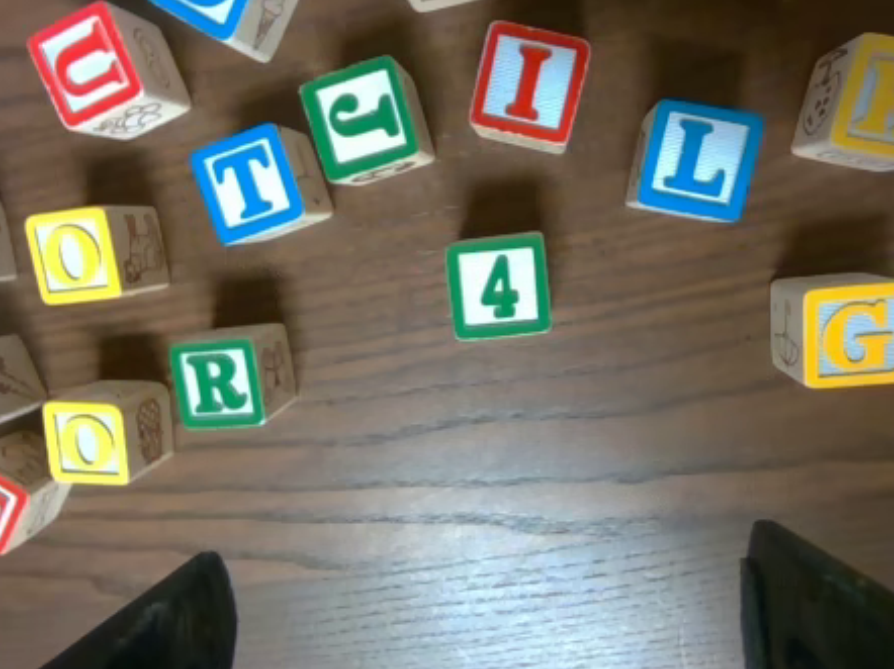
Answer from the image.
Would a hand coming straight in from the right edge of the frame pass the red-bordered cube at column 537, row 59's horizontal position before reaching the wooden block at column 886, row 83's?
no
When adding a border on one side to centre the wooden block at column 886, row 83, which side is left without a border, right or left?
left
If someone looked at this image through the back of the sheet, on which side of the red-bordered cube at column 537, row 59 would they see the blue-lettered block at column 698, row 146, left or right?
left
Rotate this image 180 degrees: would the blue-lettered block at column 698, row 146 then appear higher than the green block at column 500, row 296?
no
